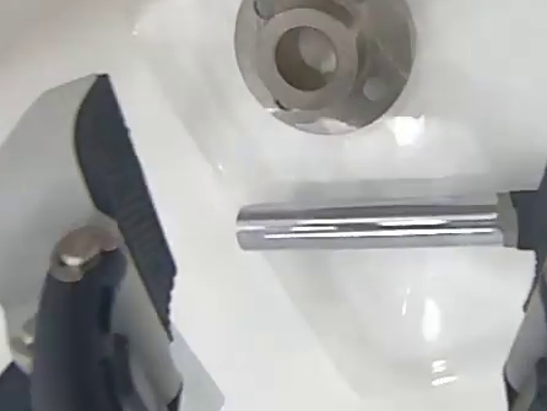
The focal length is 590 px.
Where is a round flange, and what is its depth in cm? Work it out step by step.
Pixel: (321, 37)
Endpoints: (234, 42), (413, 42)
Apparent size = 413 - 234 = 179 px
Real size: about 5.2 cm
Depth = focal length * real size / apparent size = 590 * 5.2 / 179 = 17.1 cm
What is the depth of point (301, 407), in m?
0.20
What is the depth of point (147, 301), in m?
0.10
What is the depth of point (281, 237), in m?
0.20
